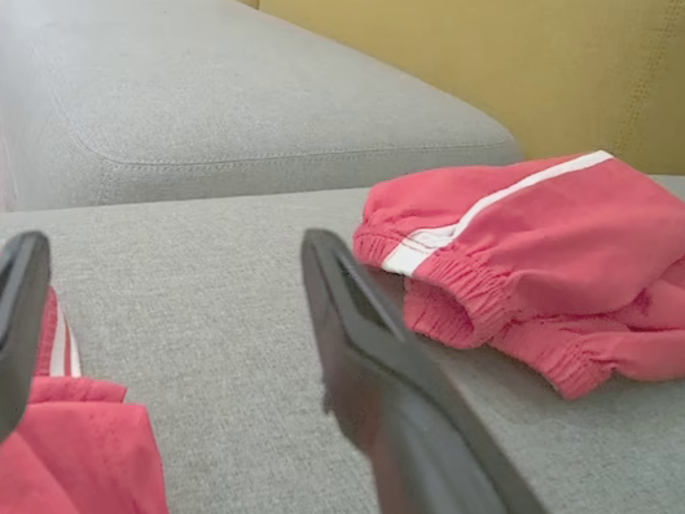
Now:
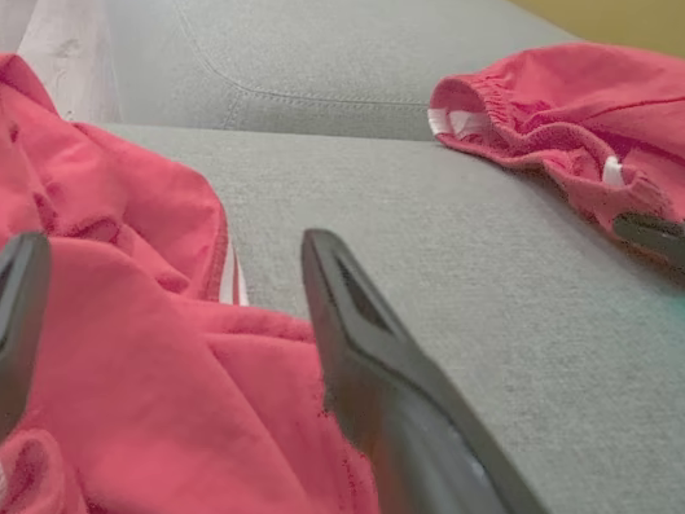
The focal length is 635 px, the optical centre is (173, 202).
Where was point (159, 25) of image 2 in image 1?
[37, 107]
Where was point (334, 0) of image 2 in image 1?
[195, 69]
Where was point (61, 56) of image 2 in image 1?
out of view
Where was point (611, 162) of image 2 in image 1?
moved
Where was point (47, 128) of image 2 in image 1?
out of view
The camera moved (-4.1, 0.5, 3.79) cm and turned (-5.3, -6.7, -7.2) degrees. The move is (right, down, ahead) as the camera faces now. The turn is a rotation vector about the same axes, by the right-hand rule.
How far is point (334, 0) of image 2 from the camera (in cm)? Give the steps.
Same point in image 1: (195, 69)
Lens distortion: small
With the camera's turn undone = (195, 69) rotated by (5.3, 6.7, 7.2) degrees = (292, 13)
Disparity in x = 292 - 334 = -42 px
Pixels from centre = 292 - 173 = 119 px
Depth = (focal length * move right - pixels from centre * move ahead) / disparity = (635 * (-4.1) - 119 * 3.79) / (-42) = (-2603.5 - 451.01) / (-42) = -3054.51 / (-42) = 72.7 cm
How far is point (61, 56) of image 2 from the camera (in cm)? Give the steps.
Same point in image 1: out of view, so can't triangulate
Depth: about 146.0 cm
